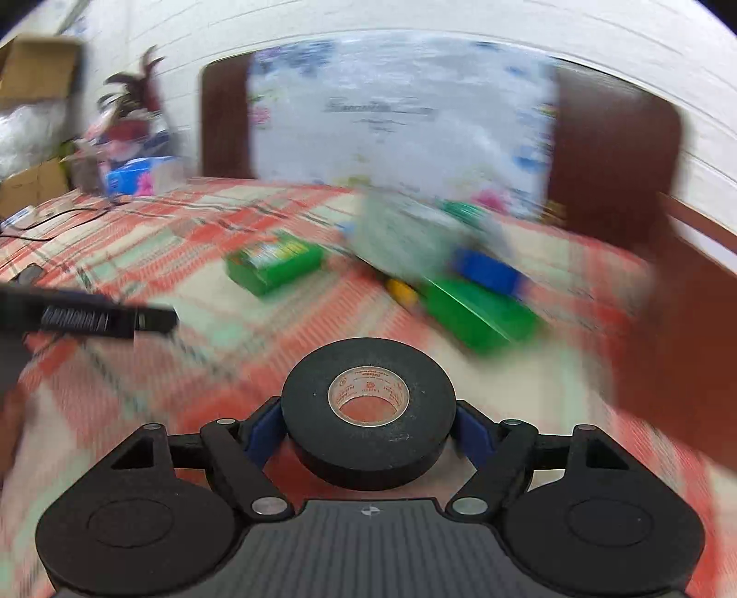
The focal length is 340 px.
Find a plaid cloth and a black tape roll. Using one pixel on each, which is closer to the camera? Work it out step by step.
Plaid cloth: pixel (231, 353), depth ~ 18.7 cm
Black tape roll: pixel (385, 455), depth ~ 9.5 cm
Comparison: 9.5 < 18.7
Answer: black tape roll
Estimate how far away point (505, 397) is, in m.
0.170
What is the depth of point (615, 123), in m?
0.297
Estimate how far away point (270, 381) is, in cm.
17.2
